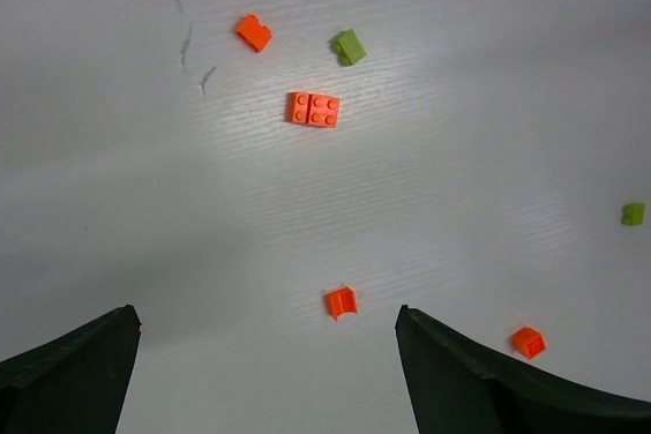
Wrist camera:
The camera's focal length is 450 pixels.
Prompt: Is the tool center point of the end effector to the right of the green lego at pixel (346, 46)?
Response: no

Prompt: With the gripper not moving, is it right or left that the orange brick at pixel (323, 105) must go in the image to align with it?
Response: left

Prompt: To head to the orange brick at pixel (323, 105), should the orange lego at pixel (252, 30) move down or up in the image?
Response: down

